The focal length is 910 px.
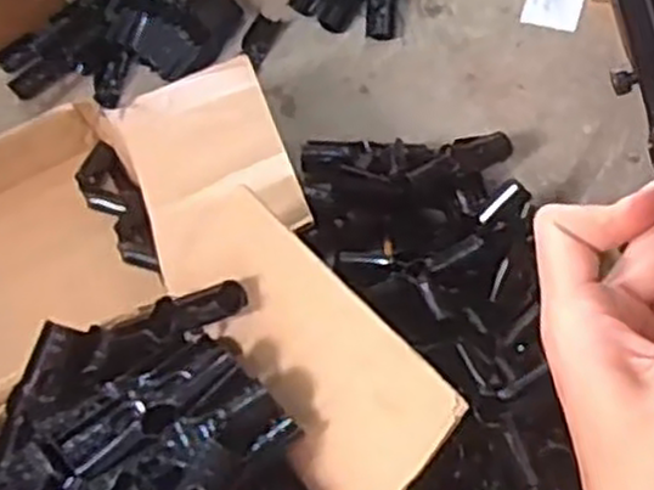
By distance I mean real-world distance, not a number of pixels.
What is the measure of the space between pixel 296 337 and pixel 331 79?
16.90 inches

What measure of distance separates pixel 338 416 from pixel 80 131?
44.3 centimetres

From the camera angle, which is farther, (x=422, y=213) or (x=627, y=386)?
(x=422, y=213)

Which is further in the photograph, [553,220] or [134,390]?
[134,390]

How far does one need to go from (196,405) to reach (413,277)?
0.235 m

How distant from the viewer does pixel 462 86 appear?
1.013 meters

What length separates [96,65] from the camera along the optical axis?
111.8 centimetres

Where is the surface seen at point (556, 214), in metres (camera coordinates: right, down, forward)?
(0.085, -0.011, 0.331)

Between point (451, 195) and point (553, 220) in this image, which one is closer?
point (553, 220)

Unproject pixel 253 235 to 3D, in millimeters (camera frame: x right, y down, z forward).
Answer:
(-57, -9, 746)

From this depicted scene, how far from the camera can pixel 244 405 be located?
66.9 centimetres

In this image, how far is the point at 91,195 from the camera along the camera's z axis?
97.5 centimetres

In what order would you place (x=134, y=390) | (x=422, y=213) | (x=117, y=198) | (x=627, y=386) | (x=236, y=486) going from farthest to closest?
(x=117, y=198), (x=422, y=213), (x=134, y=390), (x=236, y=486), (x=627, y=386)

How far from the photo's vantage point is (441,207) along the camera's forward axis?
2.935 feet

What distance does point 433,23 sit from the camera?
1062 millimetres

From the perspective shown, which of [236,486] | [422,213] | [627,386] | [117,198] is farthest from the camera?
[117,198]

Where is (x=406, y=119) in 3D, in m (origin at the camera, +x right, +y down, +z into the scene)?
(0.089, -0.139, 1.006)

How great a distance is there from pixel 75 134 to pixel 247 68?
18.4cm

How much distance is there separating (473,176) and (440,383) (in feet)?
1.092

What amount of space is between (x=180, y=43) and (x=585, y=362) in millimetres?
879

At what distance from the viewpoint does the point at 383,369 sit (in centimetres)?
67.3

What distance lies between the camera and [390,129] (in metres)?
1.005

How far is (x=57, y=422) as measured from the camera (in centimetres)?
73.0
